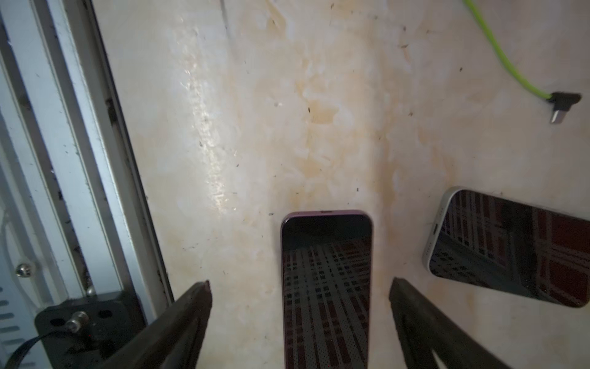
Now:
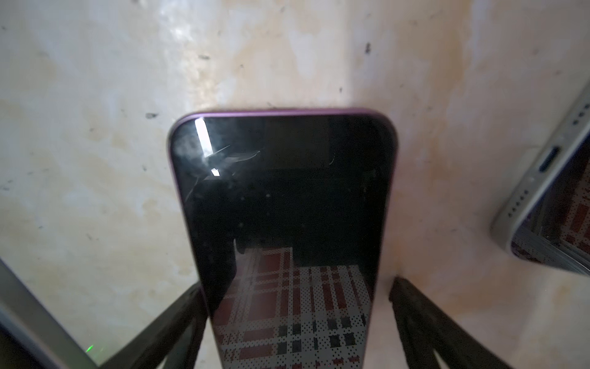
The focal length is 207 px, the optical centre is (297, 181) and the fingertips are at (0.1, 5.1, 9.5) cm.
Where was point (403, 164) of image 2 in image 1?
[376, 231]
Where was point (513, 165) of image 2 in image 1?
[423, 231]
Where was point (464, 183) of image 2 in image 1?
[404, 240]
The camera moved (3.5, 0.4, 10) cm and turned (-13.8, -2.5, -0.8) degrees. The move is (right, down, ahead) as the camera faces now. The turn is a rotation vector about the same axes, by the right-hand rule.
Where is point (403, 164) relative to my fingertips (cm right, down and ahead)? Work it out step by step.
Match in image 1: (376, 231)
Lens distortion: small
Corrected for the turn = (376, 231) rotated by (13.8, 2.5, 0.8) degrees = (384, 182)
Disparity in x = 384 - 403 = -19 px
Pixels from centre = 384 - 297 = 87 px
Depth = (focal length · move right - pixels from centre · move ahead) / disparity = (207 · 3.5 - 87 · 10) / (-19) = (724.5 - 870) / (-19) = -145.5 / (-19) = 7.7 cm
Right of the camera = (x - centre x) · depth / focal length = (403 - 297) · 7.7 / 207 = 3.9 cm
Down from the camera = (y - centre y) · depth / focal length = (164 - 181) · 7.7 / 207 = -0.6 cm
Offset = (right, down, depth) - fingertips = (3.9, -0.6, 7.7) - (0.1, 5.1, 9.5) = (3.8, -5.7, -1.8) cm
Between the fingers? no
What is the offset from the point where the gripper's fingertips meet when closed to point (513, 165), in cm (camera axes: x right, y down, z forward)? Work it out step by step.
Match in image 1: (423, 231)
Lens distortion: small
Corrected for the turn = (423, 231) rotated by (13.8, 2.5, 0.8) degrees = (431, 183)
Disparity in x = 431 - 513 = -82 px
Pixels from centre = 431 - 297 = 134 px
Depth = (focal length · move right - pixels from centre · move ahead) / disparity = (207 · 3.5 - 134 · 10) / (-82) = (724.5 - 1340) / (-82) = -615.5 / (-82) = 7.5 cm
Right of the camera = (x - centre x) · depth / focal length = (513 - 297) · 7.5 / 207 = 7.8 cm
Down from the camera = (y - centre y) · depth / focal length = (165 - 181) · 7.5 / 207 = -0.6 cm
Offset = (right, down, depth) - fingertips = (7.8, -0.6, 7.5) - (0.1, 5.1, 9.5) = (7.7, -5.7, -2.0) cm
Between the fingers? no
